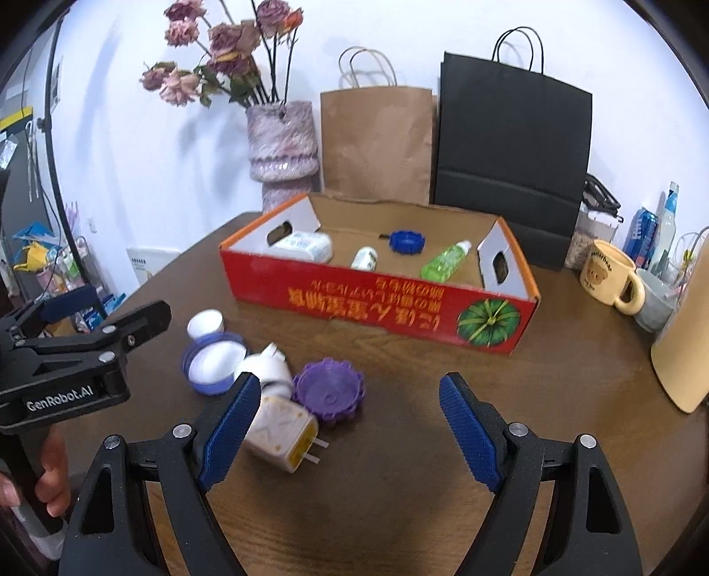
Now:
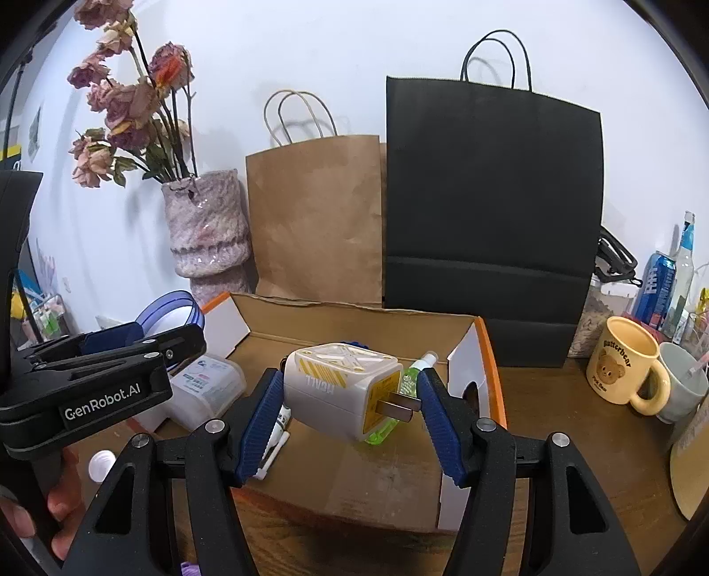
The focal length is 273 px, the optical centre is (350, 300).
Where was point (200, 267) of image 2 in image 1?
[283, 172]
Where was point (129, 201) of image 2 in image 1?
[184, 130]
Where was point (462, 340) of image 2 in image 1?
[490, 233]
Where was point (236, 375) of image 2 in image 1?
[328, 242]
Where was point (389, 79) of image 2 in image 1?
[446, 54]
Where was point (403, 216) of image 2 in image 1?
[451, 144]
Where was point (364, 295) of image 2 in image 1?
[416, 199]
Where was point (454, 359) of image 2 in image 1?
[483, 249]
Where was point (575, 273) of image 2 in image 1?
[569, 198]
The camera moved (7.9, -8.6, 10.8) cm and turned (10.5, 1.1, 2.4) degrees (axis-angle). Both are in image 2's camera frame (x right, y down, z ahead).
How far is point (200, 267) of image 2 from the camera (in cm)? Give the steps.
Same point in image 1: (283, 172)
Lens distortion: too large to triangulate
Estimated depth ≈ 33.8 cm
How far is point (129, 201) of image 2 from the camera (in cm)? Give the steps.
Same point in image 1: (184, 130)
Lens distortion: too large to triangulate
Estimated depth ≈ 47.4 cm
